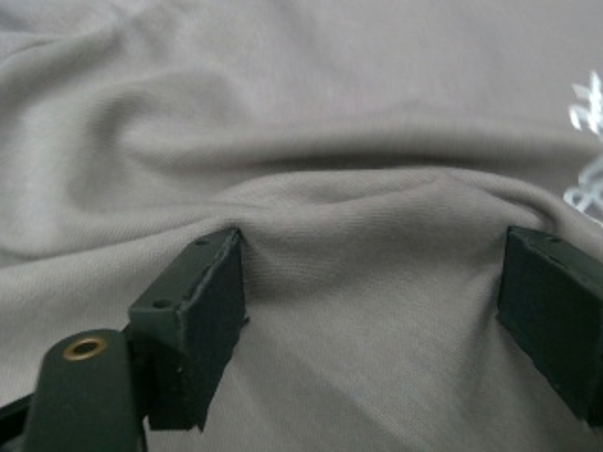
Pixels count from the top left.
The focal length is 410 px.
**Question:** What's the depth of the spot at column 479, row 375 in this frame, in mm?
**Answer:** 93 mm

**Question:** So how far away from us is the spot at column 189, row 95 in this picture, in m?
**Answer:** 0.146 m

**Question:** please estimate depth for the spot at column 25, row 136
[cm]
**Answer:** 14.0 cm

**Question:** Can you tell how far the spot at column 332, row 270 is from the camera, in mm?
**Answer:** 105 mm

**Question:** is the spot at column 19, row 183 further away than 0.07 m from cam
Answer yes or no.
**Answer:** yes

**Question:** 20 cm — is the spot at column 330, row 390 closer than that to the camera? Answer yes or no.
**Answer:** yes

